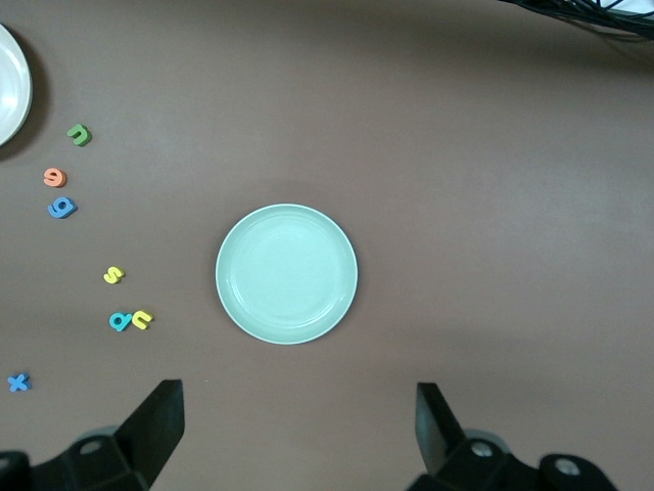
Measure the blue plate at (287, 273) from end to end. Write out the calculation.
Real span ≈ 19.9 cm
Edges: (216, 274), (357, 274)
Span in the image = 357 − 216 = 141 px
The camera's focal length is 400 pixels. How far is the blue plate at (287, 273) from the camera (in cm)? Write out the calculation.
Depth = focal length × real span / span in the image = 400 × 19.9 / 141 = 56.5 cm
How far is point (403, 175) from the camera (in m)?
0.575
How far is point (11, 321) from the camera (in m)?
0.576
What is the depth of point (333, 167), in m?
0.572
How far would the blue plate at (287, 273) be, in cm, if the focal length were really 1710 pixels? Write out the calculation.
Depth = focal length × real span / span in the image = 1710 × 19.9 / 141 = 241.3 cm
